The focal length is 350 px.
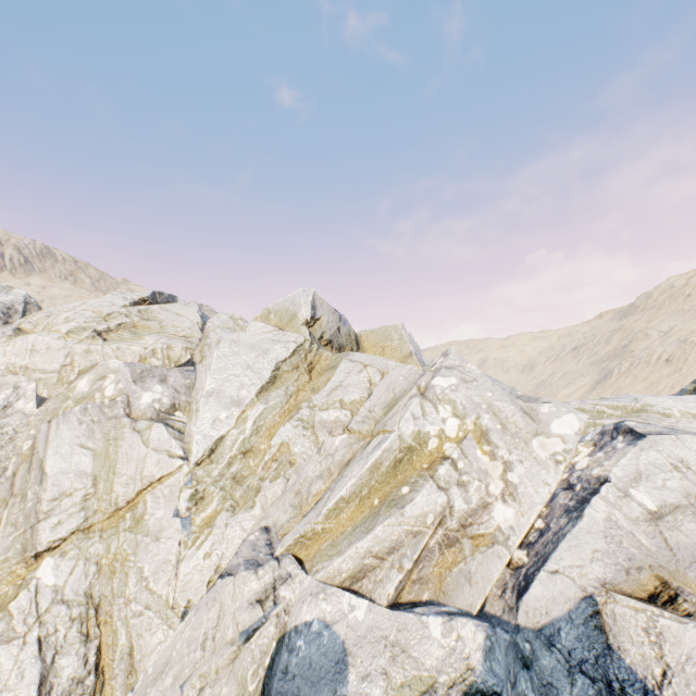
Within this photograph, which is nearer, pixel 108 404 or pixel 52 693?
pixel 52 693

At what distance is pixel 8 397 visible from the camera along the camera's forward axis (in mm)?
17000

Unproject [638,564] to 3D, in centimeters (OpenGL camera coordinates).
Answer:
(522, -390, -625)

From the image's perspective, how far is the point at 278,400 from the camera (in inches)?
589

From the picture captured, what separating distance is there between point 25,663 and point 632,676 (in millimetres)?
15236

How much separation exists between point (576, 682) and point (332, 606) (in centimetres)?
408

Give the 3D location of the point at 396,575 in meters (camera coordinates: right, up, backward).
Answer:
(1.01, -4.74, -7.25)

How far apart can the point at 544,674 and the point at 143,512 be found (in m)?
12.3

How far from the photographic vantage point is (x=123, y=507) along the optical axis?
1266 centimetres

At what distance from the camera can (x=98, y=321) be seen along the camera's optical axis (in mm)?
20188

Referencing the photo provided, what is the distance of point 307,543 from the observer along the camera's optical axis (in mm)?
8711

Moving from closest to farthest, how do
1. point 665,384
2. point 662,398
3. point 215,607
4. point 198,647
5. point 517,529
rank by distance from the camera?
point 517,529 < point 198,647 < point 215,607 < point 662,398 < point 665,384

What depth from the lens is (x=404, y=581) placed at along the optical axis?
24.0 feet

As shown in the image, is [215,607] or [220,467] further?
[220,467]

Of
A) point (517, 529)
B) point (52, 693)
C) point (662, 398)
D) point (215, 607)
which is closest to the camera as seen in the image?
point (517, 529)

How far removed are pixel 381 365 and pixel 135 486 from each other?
10.7 m

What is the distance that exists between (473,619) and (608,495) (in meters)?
3.88

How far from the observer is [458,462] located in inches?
330

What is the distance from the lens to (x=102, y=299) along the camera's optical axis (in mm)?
23234

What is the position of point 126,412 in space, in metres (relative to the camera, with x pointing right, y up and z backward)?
(-9.42, -2.76, -14.82)

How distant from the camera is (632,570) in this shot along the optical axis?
6219mm

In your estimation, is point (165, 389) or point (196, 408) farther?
point (165, 389)

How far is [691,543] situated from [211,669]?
9459 millimetres
